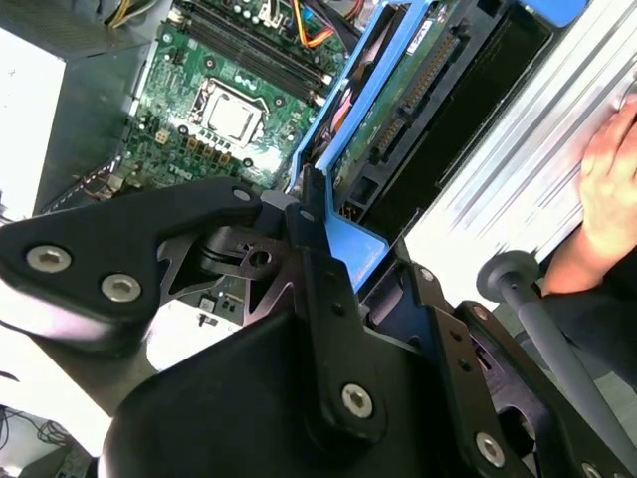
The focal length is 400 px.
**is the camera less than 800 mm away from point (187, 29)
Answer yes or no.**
Yes

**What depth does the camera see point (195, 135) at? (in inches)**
16 in

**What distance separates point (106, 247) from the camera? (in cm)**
7 cm

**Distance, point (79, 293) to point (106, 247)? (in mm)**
12 mm

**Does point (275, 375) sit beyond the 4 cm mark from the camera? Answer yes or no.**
Yes

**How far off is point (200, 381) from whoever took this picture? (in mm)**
62 mm

